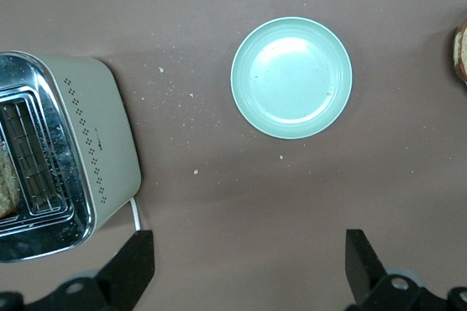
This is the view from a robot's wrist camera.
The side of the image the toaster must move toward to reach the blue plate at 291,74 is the right.
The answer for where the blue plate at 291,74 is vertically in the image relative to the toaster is up.
